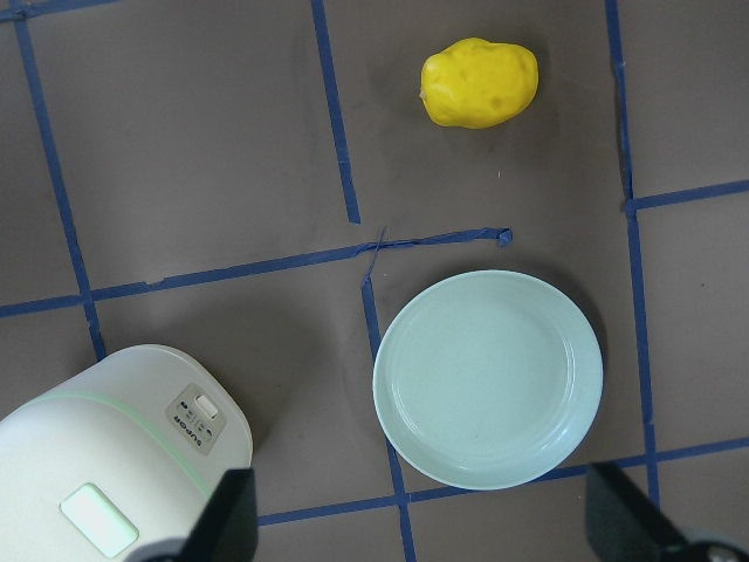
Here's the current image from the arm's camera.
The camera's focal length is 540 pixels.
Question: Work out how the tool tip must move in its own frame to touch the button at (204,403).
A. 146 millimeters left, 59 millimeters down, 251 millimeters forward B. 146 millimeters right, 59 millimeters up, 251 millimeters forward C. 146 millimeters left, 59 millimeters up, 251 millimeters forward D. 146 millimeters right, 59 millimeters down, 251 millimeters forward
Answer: A.

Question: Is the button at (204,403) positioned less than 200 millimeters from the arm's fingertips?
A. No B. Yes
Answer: A.

